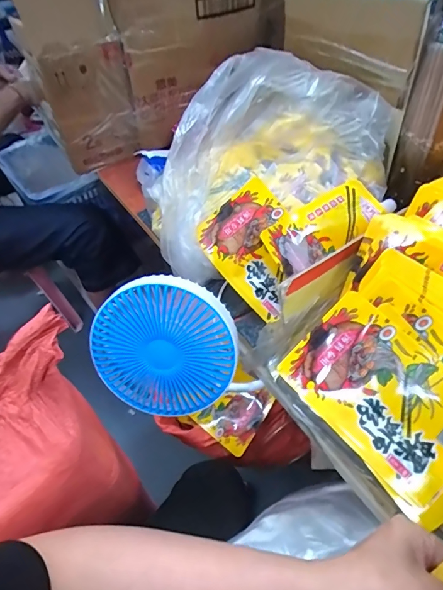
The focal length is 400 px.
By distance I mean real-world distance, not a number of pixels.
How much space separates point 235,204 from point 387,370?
27.5cm

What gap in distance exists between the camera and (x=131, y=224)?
1237mm

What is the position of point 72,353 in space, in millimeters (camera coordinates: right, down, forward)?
(-484, 189, 1286)

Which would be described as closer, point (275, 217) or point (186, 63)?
point (275, 217)

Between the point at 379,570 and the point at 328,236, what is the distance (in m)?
0.366

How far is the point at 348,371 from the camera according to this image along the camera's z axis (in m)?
0.400

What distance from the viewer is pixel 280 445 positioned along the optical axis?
70.6 cm

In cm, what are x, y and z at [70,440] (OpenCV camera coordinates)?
(-15.1, 14.5, 39.3)

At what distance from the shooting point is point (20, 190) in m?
1.151

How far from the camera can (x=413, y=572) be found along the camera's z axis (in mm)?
265

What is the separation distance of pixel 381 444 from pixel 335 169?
0.370 metres

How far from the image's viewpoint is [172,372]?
1.450ft

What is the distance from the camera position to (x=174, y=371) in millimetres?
442

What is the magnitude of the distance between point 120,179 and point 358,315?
2.077 ft

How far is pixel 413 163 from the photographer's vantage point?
0.522 m

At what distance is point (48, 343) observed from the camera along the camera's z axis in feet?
1.271

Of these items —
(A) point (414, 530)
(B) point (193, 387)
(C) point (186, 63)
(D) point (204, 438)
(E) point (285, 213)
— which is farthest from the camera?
(C) point (186, 63)

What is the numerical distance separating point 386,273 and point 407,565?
24.4 centimetres

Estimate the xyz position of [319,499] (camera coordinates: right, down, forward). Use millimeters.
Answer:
(130, 271, 524)

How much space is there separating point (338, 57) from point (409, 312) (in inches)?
15.68

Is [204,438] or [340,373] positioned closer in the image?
[340,373]

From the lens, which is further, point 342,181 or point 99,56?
point 99,56

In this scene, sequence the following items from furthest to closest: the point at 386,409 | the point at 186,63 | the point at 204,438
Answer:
1. the point at 186,63
2. the point at 204,438
3. the point at 386,409
